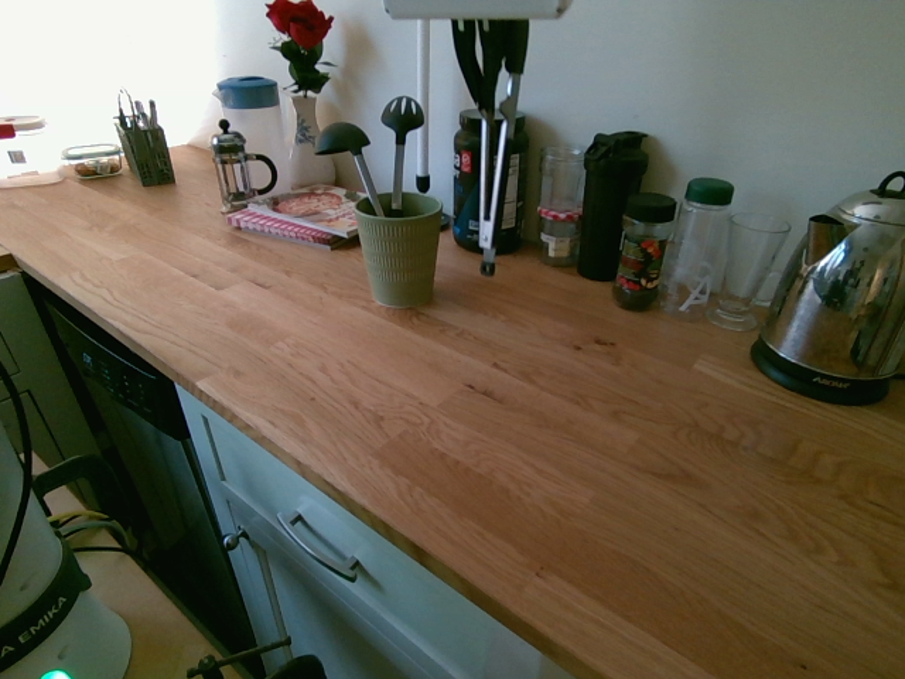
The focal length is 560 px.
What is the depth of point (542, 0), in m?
0.53
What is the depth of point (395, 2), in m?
0.59
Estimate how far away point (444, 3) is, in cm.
57.2
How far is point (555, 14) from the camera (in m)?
0.54
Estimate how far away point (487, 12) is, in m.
0.56
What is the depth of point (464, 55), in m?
0.61
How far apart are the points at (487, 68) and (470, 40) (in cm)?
3.3
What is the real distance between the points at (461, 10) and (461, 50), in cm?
4.2
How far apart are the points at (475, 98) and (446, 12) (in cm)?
9.3
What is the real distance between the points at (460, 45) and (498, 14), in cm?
5.8
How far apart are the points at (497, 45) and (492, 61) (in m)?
0.02
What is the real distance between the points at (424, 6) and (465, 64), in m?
0.07
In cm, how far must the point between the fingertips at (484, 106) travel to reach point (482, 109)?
1.2
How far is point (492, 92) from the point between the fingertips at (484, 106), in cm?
1.9
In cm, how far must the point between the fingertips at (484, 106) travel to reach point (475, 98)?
1.9
